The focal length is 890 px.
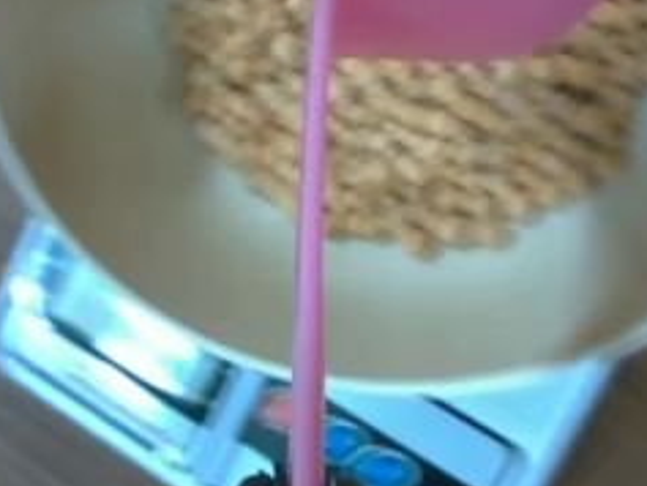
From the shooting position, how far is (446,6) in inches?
4.65

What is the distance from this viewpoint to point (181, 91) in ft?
0.662

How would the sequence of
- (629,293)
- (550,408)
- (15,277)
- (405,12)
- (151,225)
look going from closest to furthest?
(405,12), (629,293), (151,225), (550,408), (15,277)

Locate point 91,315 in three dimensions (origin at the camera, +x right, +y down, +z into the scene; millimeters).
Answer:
(-65, 20, 247)

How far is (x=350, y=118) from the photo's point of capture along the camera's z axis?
18.8 centimetres

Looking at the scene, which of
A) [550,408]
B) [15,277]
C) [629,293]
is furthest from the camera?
[15,277]

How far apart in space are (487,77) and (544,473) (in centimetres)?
9.8

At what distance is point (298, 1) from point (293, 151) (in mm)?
32

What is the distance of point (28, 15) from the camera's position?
0.175 m

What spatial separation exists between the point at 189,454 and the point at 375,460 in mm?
51

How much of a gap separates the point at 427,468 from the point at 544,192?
0.257 feet

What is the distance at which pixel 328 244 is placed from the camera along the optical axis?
0.201m

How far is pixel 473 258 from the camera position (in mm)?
192

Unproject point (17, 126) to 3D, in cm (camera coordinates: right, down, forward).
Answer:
(-5.7, -2.2, 16.2)

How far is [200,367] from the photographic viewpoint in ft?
0.784

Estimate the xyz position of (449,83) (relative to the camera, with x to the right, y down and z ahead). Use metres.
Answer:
(0.026, -0.034, 0.185)

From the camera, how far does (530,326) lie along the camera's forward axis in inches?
6.29

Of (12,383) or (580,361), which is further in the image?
(12,383)

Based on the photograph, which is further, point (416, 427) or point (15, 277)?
point (15, 277)

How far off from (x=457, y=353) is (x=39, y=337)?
0.465 feet

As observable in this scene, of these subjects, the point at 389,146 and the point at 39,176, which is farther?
the point at 389,146

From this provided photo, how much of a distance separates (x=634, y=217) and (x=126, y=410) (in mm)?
144

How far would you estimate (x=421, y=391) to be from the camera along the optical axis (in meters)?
0.144
